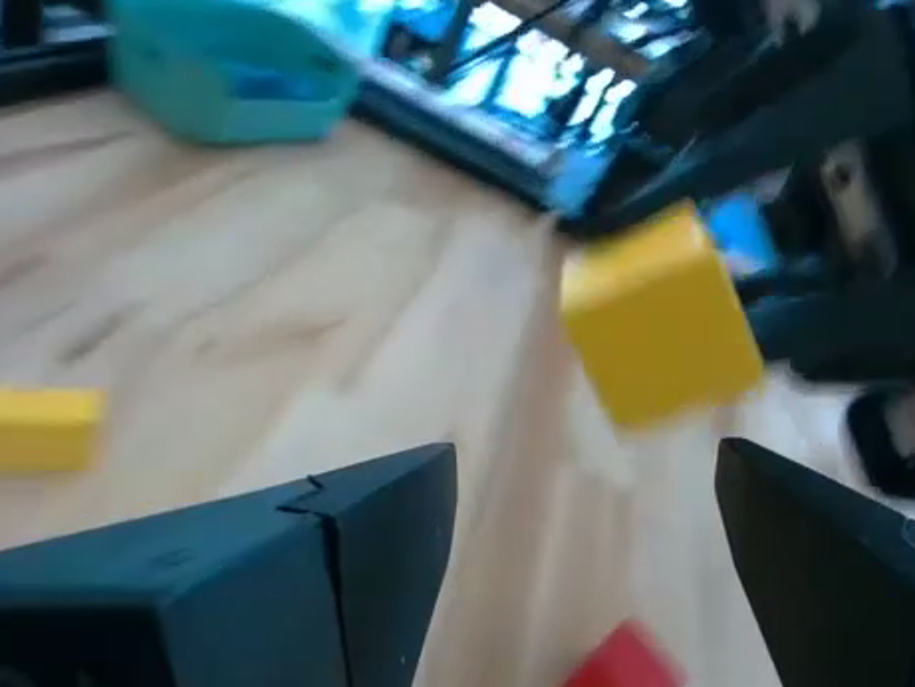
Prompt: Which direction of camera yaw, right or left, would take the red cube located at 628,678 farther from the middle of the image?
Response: left

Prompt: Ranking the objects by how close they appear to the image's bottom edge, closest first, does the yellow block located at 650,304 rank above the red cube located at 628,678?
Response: no

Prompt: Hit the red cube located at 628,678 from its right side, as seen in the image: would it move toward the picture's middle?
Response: yes

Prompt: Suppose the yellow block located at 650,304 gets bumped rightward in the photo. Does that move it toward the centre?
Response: no

